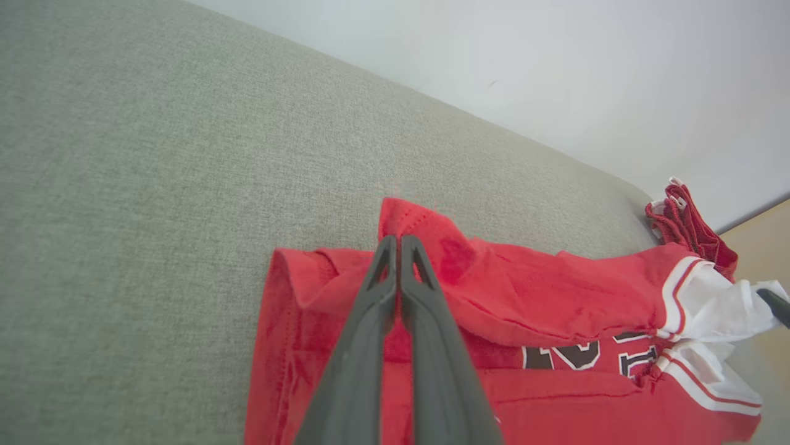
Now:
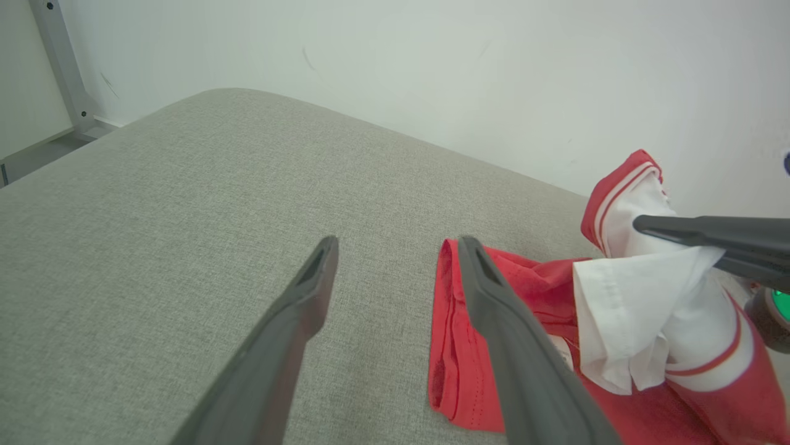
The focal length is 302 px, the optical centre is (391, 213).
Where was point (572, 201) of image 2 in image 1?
[498, 141]
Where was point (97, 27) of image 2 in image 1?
out of view
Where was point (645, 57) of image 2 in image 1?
out of view
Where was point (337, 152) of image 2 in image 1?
[122, 75]
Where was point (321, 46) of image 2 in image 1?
out of view
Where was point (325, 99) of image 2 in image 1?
out of view
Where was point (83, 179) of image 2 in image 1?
out of view
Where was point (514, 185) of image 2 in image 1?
[434, 124]
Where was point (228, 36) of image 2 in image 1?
out of view
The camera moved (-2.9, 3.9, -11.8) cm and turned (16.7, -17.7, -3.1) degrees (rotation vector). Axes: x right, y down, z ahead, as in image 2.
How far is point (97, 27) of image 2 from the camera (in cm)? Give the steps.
Same point in image 1: out of view, so can't triangulate
Depth by eye ~ 56.4 cm
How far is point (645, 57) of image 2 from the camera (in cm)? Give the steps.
Same point in image 1: out of view, so can't triangulate
Depth by eye ~ 47.9 cm
